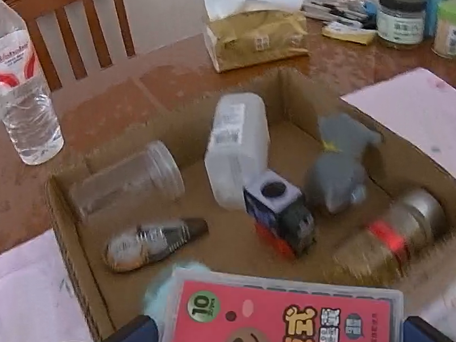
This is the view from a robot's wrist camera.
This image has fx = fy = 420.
(1) In image coordinates where y increases downward, which object has the bigger y value: the gold tissue pack or the spice jar?
Solution: The spice jar
(2) If you crop this photo a little at a time from the bottom edge, which of the spice jar or the grey toy gets cut off first?
Solution: The spice jar
(3) Taking horizontal pixel position as a number rising toward the right, does the white jug score lower than the grey toy?
Solution: Yes
(4) Looking through the camera, which side of the grey toy does the gold tissue pack sit on, right or left?
Solution: Left
(5) With pixel rows counted downward from the top edge, which has the larger row number, the toy train or the gold tissue pack?
Solution: The toy train
(6) Suppose you stand behind the camera facing the same way. Which shoulder, left or right, is the spice jar closer to?
Solution: Right
